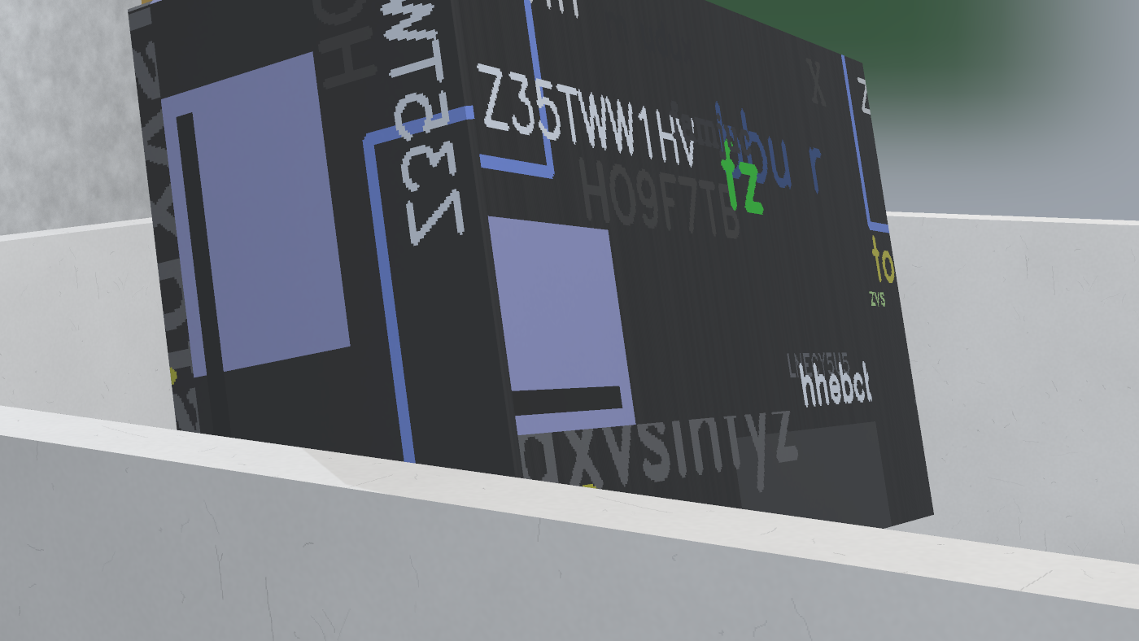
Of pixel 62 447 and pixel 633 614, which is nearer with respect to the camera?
pixel 633 614

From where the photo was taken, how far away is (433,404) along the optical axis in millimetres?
236

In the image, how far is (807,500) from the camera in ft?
1.02

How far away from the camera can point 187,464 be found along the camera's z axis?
0.586 feet

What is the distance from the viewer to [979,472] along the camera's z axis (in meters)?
0.43

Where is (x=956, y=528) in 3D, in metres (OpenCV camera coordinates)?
(0.101, 0.054, 0.440)

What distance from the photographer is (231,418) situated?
0.836 feet

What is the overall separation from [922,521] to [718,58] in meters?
0.18

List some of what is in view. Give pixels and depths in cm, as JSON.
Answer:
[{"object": "box", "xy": [532, 246], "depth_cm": 24.2}]

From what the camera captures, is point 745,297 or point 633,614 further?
point 745,297

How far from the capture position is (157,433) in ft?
0.63

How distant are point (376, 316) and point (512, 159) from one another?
0.097ft

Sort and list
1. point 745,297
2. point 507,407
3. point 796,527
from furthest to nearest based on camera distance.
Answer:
point 745,297
point 507,407
point 796,527

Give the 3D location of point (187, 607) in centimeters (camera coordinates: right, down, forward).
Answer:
(-4.1, 3.1, 18.2)

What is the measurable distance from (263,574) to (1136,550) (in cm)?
29.8

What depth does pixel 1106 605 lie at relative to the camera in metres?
0.13

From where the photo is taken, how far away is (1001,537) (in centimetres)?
43.4
